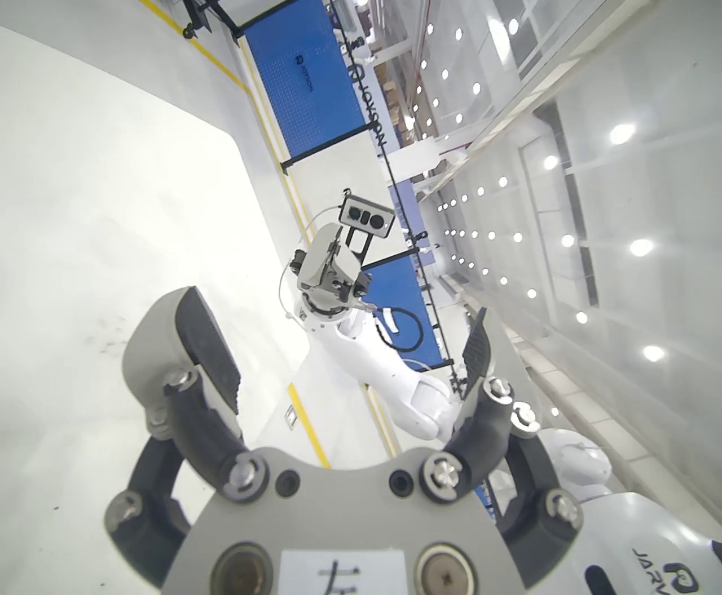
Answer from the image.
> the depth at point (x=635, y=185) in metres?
3.15
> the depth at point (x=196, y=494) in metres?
0.31
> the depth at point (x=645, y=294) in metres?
3.48
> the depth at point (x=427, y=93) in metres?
6.47
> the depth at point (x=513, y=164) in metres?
5.18
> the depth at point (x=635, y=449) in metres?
4.01
